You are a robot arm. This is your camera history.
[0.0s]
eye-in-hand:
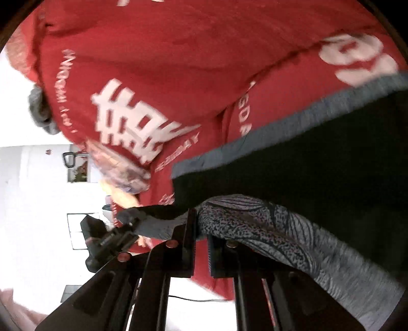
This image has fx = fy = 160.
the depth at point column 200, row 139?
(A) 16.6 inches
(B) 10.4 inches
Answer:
(A)
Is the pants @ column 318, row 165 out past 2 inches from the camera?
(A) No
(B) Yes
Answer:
(B)
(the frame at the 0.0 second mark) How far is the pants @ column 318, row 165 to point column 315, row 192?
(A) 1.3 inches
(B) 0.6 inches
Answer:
(A)
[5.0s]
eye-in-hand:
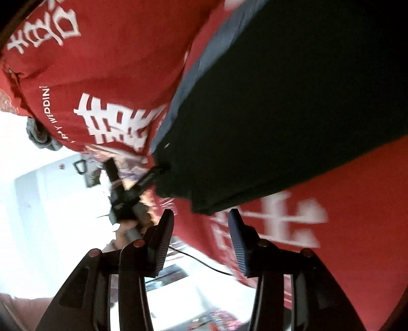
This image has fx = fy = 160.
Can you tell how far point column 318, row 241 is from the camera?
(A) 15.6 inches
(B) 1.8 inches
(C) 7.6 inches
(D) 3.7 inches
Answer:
(D)
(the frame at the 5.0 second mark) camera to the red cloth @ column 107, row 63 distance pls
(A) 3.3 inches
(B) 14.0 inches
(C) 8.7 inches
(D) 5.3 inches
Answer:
(C)
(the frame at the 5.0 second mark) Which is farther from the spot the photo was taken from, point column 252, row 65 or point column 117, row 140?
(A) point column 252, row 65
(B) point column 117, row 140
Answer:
(B)
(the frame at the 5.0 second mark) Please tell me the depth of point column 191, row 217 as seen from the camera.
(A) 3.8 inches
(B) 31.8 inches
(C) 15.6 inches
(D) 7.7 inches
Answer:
(C)
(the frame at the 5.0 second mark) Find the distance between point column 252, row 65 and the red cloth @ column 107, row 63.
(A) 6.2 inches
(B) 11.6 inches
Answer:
(B)
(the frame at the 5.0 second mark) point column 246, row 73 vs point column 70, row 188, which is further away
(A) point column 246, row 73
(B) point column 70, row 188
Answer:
(B)
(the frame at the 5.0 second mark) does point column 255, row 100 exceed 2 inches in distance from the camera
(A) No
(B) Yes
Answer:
(B)
